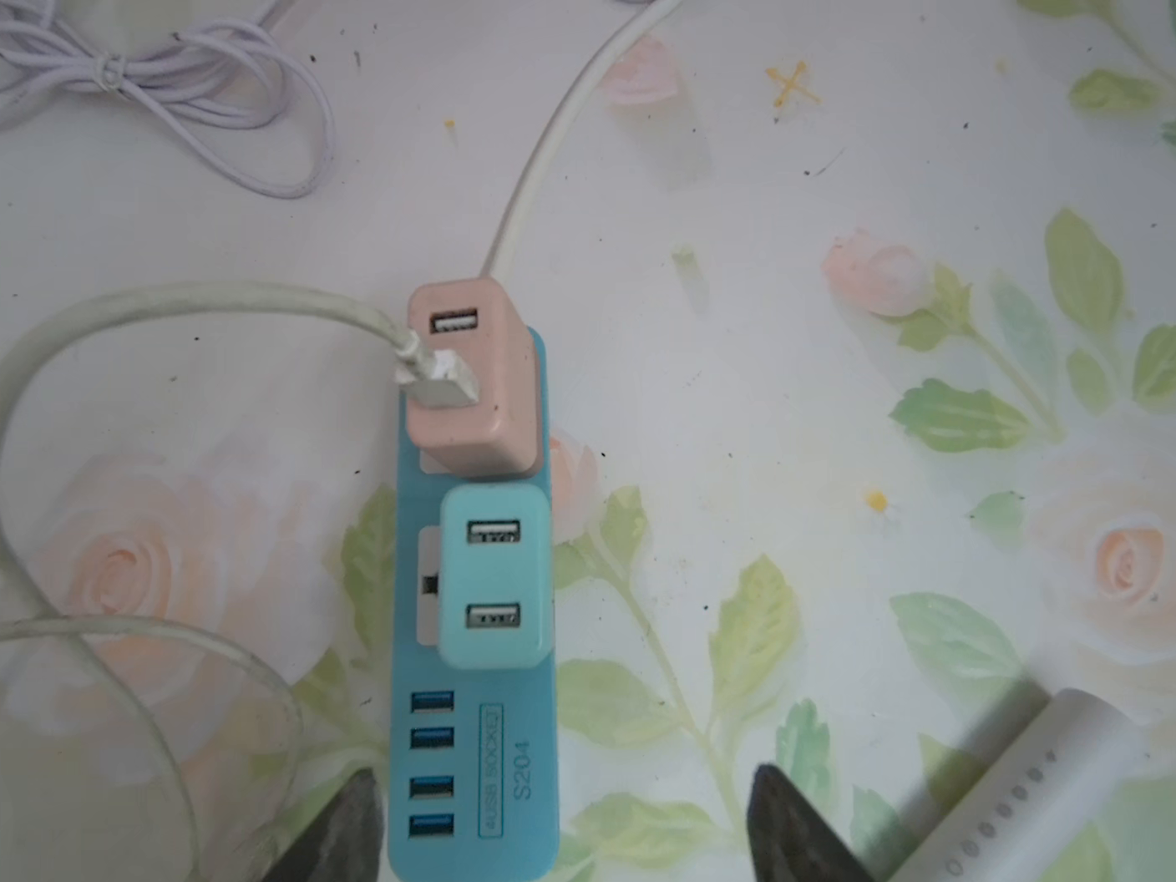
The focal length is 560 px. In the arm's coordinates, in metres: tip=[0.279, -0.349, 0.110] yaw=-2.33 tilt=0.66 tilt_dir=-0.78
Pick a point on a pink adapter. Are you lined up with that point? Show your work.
Pink adapter: at (493, 426)
Going straight down, the gripper lands at: (567, 699)
Offset right in the image ≈ -0.018 m
Offset up in the image ≈ 0.070 m
Image right, in the arm's axes = (cos(yaw), sin(yaw)) = (cos(-2.33), sin(-2.33)) = (-0.688, -0.725)
Image up, in the arm's axes = (-sin(yaw), cos(yaw)) = (0.725, -0.688)
Move = offset right × image right + offset up × image up = -0.018 × (-0.688, -0.725) + 0.070 × (0.725, -0.688) = (0.063, -0.035) m
New position = tip + move = (0.279, -0.349) + (0.063, -0.035) = (0.342, -0.384) m
Distance to move = √(0.063² + (-0.035)²) = 0.072 m
Lined up (within 0.02 m)? 0.072 ≥ 0.02, so no
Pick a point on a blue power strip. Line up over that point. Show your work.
Blue power strip: at (534, 719)
Going straight down, the gripper lands at: (567, 699)
Offset right in the image ≈ -0.011 m
Offset up in the image ≈ 0.000 m
Image right, in the arm's axes = (cos(yaw), sin(yaw)) = (cos(-2.33), sin(-2.33)) = (-0.688, -0.725)
Image up, in the arm's axes = (-sin(yaw), cos(yaw)) = (0.725, -0.688)
Move = offset right × image right + offset up × image up = -0.011 × (-0.688, -0.725) + 0.000 × (0.725, -0.688) = (0.008, 0.008) m
New position = tip + move = (0.279, -0.349) + (0.008, 0.008) = (0.287, -0.341) m
Distance to move = √(0.008² + 0.008²) = 0.011 m
Lined up already (within 0.02 m)? 0.011 < 0.02, so yes
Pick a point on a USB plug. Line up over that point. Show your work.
USB plug: at (433, 390)
Going straight down, the gripper lands at: (567, 699)
Offset right in the image ≈ -0.031 m
Offset up in the image ≈ 0.074 m
Image right, in the arm's axes = (cos(yaw), sin(yaw)) = (cos(-2.33), sin(-2.33)) = (-0.688, -0.725)
Image up, in the arm's axes = (-sin(yaw), cos(yaw)) = (0.725, -0.688)
Move = offset right × image right + offset up × image up = -0.031 × (-0.688, -0.725) + 0.074 × (0.725, -0.688) = (0.075, -0.028) m
New position = tip + move = (0.279, -0.349) + (0.075, -0.028) = (0.354, -0.377) m
Distance to move = √(0.075² + (-0.028)²) = 0.080 m
Lined up already (within 0.02 m)? 0.080 ≥ 0.02, so no
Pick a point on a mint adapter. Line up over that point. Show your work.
Mint adapter: at (493, 576)
Going straight down, the gripper lands at: (567, 699)
Offset right in the image ≈ -0.018 m
Offset up in the image ≈ 0.037 m
Image right, in the arm's axes = (cos(yaw), sin(yaw)) = (cos(-2.33), sin(-2.33)) = (-0.688, -0.725)
Image up, in the arm's axes = (-sin(yaw), cos(yaw)) = (0.725, -0.688)
Move = offset right × image right + offset up × image up = -0.018 × (-0.688, -0.725) + 0.037 × (0.725, -0.688) = (0.039, -0.012) m
New position = tip + move = (0.279, -0.349) + (0.039, -0.012) = (0.318, -0.361) m
Distance to move = √(0.039² + (-0.012)²) = 0.041 m
Lined up already (within 0.02 m)? 0.041 ≥ 0.02, so no
